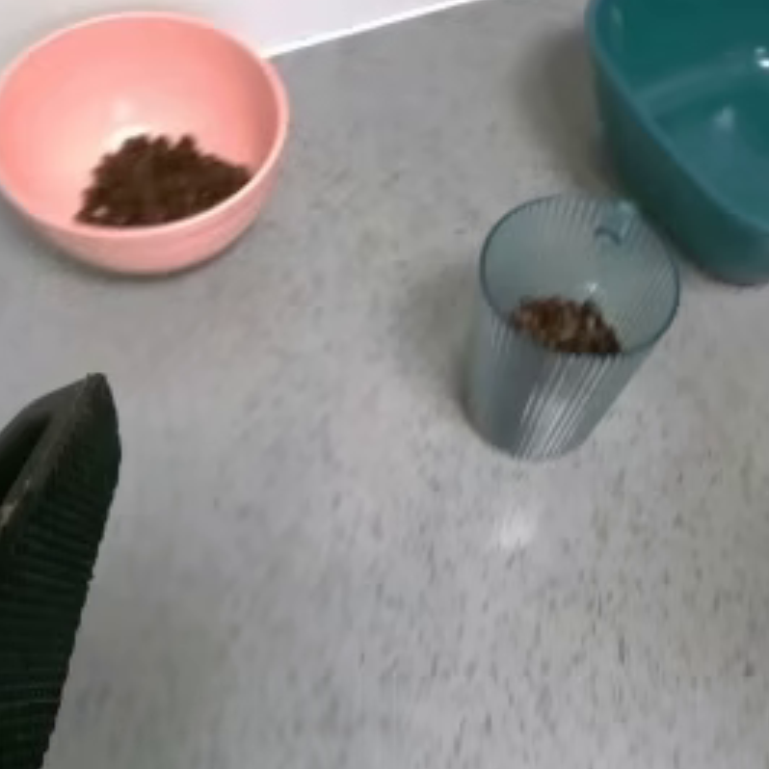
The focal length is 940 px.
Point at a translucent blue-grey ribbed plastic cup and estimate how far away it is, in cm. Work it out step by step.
Pixel: (568, 250)
Endpoints: (559, 456), (588, 198)
Size in pixels = √((588 − 559)² + (456 − 198)²) = 260 px
True size ≈ 12.1 cm
Distance = focal length × true size ÷ size in pixels = 940 × 12.1 ÷ 260 = 43.7 cm
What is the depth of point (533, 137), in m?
0.561
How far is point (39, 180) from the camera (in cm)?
47.9
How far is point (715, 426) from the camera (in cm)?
48.0
